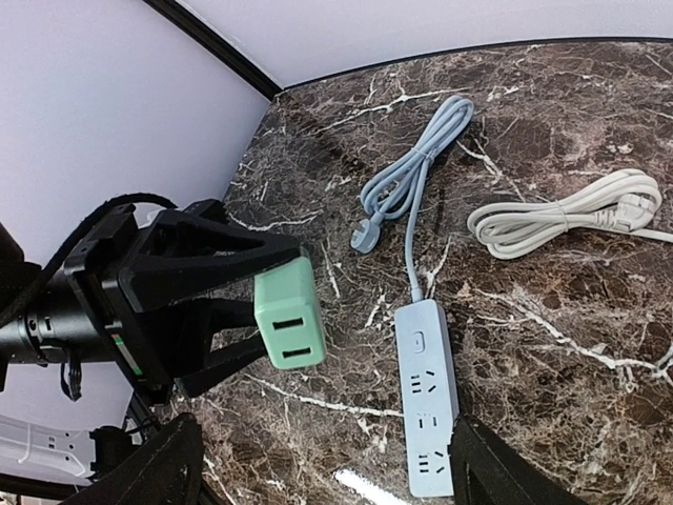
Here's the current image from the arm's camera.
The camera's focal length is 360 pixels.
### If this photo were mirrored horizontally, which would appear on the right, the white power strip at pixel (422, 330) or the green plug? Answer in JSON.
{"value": "the green plug"}

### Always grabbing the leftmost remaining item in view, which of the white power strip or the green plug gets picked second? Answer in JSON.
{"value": "the white power strip"}

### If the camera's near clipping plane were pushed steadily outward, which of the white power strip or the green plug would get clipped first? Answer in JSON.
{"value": "the green plug"}

